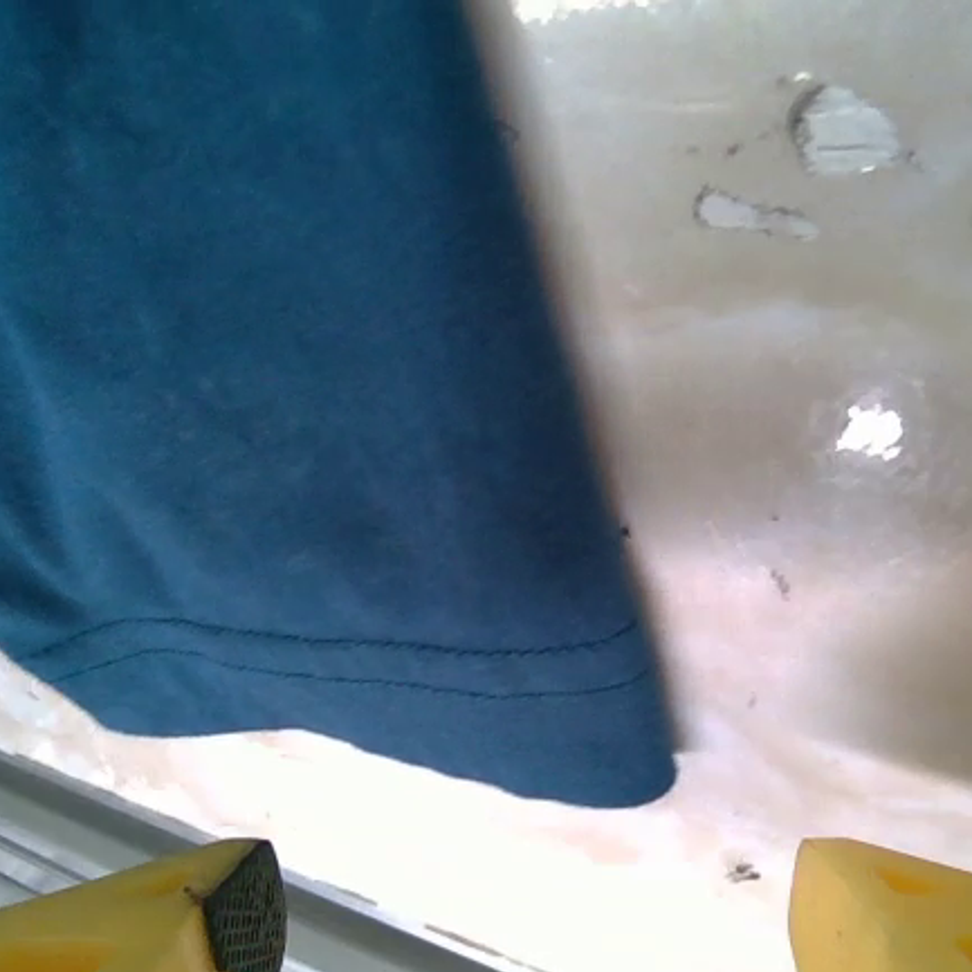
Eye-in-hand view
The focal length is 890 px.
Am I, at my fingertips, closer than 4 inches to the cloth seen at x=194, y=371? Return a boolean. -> true
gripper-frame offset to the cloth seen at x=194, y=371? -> 1.6 inches to the left, then 1.8 inches up, then 1.5 inches forward
